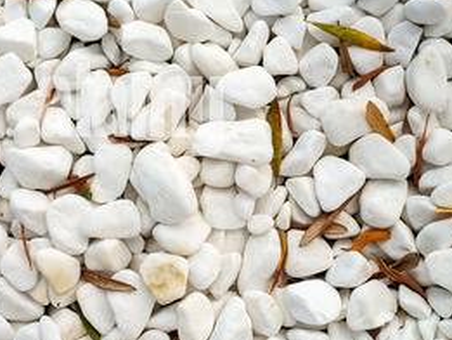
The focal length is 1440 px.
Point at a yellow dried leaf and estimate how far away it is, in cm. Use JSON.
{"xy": [354, 37], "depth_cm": 98.4}
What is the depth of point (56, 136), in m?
0.975
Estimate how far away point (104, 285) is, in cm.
96.2
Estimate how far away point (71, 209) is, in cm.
96.7
